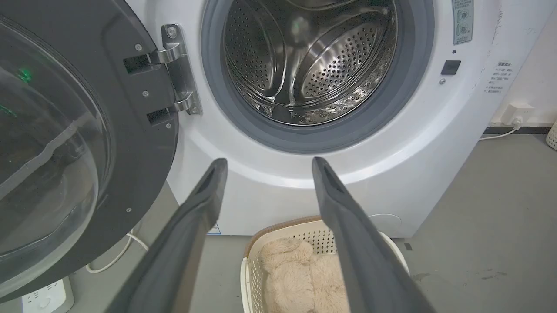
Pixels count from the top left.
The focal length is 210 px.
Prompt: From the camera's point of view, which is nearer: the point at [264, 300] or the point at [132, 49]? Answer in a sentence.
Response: The nearer one is the point at [132, 49].

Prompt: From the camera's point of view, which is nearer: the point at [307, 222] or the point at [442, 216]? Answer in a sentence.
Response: The nearer one is the point at [307, 222].

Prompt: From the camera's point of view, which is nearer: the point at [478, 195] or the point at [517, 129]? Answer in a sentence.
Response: The nearer one is the point at [478, 195].

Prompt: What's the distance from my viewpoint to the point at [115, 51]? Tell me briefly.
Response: Close to 0.258 m.

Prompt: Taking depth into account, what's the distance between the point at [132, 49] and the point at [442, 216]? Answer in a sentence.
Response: My estimate is 0.905 m.

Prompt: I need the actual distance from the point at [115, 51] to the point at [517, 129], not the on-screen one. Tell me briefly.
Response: Best guess: 1.567 m.

